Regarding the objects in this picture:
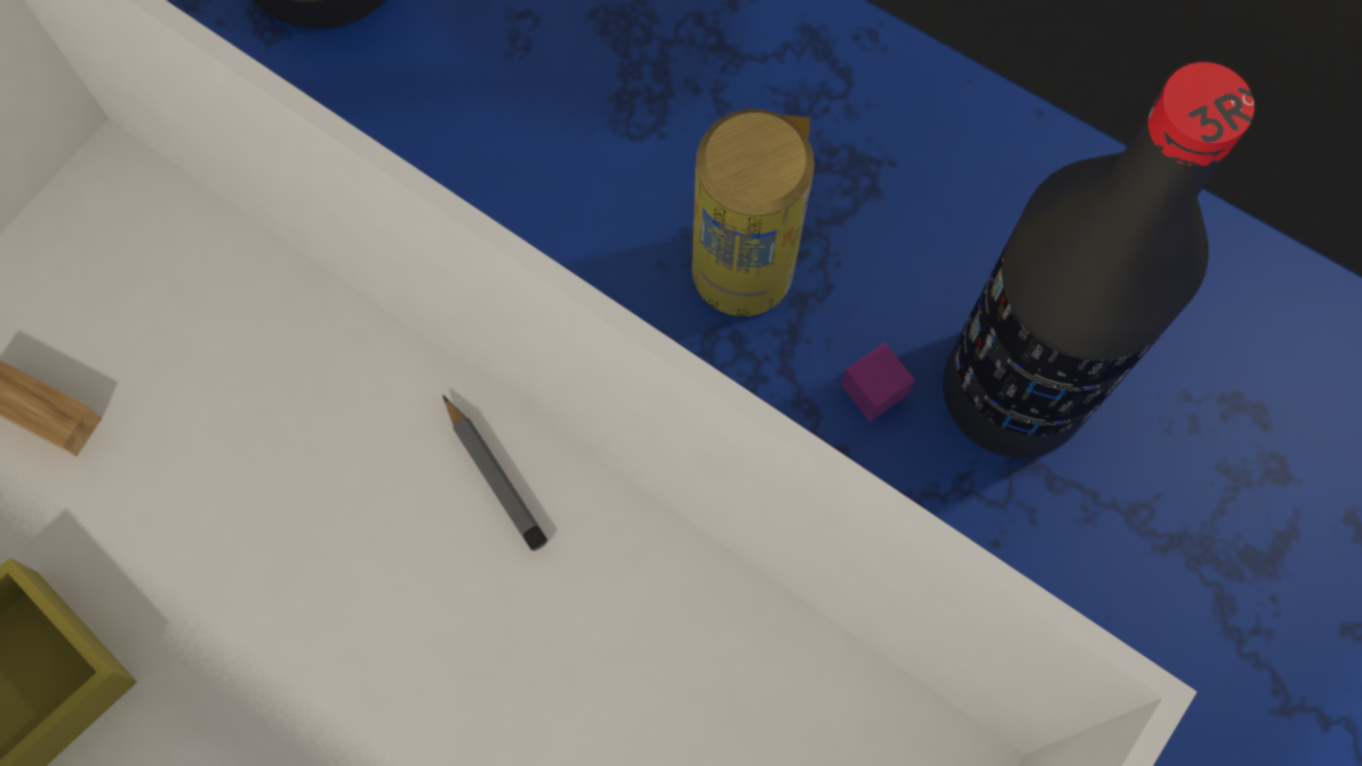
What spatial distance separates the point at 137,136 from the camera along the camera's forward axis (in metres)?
0.835

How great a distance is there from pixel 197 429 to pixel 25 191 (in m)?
0.163

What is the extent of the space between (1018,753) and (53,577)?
18.78 inches

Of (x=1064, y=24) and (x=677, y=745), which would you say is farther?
(x=1064, y=24)

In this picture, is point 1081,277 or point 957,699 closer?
point 1081,277

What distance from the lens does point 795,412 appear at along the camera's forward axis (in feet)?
2.606

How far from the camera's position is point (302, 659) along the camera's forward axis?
0.750 meters

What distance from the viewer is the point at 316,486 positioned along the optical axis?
0.777m

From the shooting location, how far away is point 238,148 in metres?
0.710

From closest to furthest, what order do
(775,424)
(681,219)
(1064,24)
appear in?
(775,424) < (681,219) < (1064,24)

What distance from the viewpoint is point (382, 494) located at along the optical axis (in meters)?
0.776

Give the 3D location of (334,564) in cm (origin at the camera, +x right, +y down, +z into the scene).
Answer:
(-17.1, 9.0, 76.5)

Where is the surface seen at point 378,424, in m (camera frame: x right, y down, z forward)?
(-0.154, 0.021, 0.788)

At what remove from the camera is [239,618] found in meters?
0.756

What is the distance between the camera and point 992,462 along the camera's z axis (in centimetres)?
78.7

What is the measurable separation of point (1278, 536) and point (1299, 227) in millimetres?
440

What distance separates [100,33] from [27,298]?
181mm
